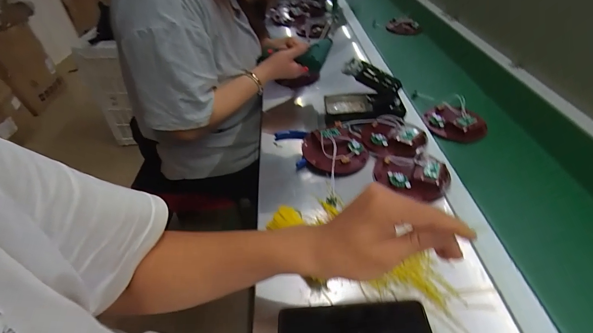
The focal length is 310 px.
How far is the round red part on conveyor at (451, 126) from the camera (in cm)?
62.1
